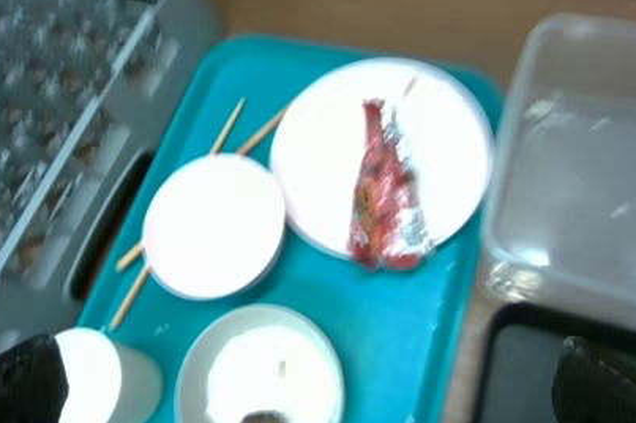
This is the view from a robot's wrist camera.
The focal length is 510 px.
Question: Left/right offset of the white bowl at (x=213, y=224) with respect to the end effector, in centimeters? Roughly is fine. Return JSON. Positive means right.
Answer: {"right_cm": -8}

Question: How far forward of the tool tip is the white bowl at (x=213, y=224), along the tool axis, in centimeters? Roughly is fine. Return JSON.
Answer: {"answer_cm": 30}

